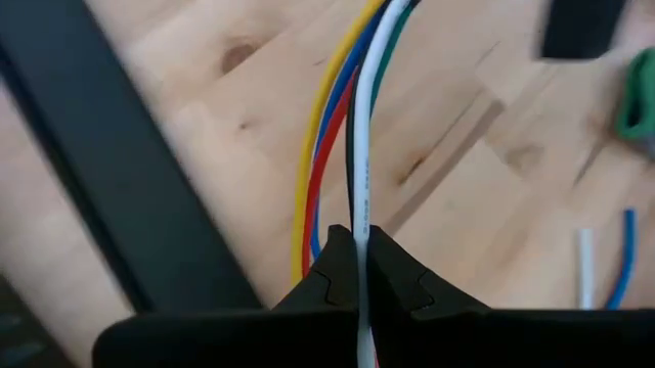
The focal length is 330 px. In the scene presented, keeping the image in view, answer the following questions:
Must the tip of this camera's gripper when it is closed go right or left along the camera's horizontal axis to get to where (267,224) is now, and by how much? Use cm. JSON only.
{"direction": "left", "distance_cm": 4.3}

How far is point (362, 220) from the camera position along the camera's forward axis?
0.097 meters

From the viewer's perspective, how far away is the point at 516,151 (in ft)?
0.708

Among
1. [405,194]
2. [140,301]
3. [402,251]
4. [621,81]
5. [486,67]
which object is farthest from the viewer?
[621,81]

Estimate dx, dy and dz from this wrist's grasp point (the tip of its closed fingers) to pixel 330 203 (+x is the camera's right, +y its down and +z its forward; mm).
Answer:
(-10, -10, 76)

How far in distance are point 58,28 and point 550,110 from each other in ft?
0.983

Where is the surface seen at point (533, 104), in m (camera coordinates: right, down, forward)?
(0.139, -0.057, 0.225)

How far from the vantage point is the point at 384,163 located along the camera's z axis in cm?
19.6

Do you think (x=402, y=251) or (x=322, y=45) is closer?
(x=402, y=251)

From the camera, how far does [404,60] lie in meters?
0.211

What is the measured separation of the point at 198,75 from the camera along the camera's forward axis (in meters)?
0.183

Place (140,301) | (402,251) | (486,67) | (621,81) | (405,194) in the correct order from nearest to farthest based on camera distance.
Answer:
(402,251)
(140,301)
(405,194)
(486,67)
(621,81)

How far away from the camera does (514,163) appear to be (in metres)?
0.214

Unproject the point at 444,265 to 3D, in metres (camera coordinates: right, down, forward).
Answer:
(0.067, 0.046, 0.193)

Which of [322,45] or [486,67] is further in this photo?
[486,67]

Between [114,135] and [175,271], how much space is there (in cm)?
7.6

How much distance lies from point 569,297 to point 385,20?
0.205m

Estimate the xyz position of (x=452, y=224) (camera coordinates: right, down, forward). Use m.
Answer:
(0.073, 0.022, 0.198)

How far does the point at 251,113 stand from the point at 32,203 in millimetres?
113

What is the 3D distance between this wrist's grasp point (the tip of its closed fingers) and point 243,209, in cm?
8.7

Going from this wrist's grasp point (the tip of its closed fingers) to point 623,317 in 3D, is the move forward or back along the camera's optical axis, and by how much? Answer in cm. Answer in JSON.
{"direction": "back", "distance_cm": 7.4}

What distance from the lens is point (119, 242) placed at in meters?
0.159

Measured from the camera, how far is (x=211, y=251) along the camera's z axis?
0.166m

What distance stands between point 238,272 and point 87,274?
0.230 ft

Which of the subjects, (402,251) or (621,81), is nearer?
(402,251)

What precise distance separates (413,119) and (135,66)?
0.161 metres

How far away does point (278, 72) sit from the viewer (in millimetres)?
193
